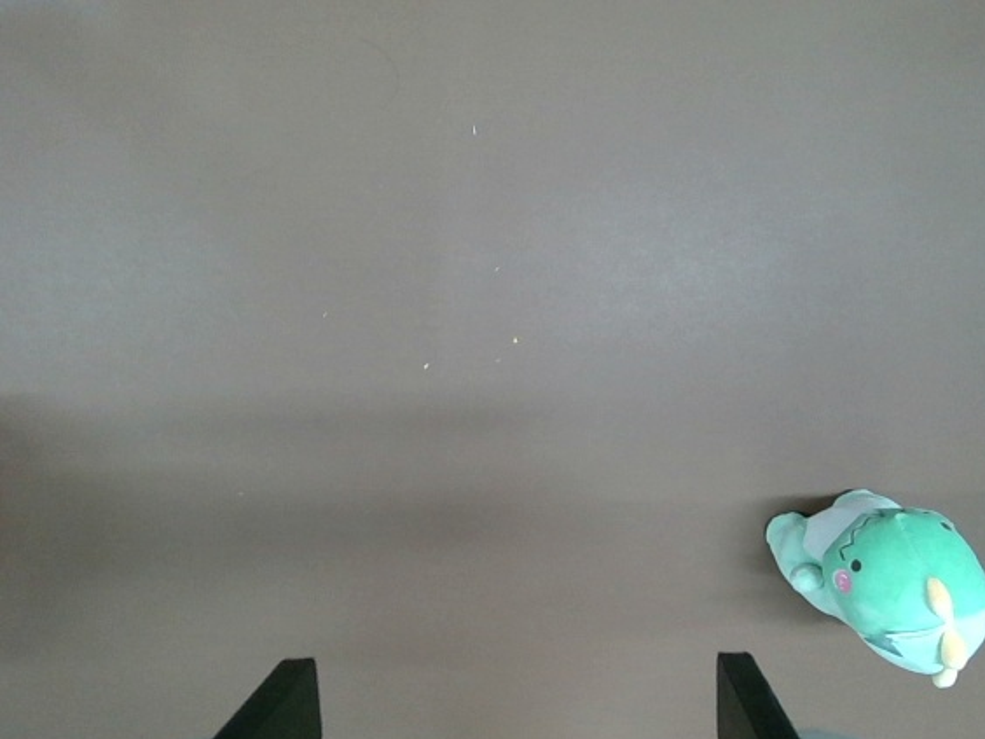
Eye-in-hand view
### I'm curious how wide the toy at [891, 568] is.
Close to 96 mm.

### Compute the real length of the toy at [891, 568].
Approximately 154 mm.

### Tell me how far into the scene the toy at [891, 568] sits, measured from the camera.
About 442 mm from the camera.

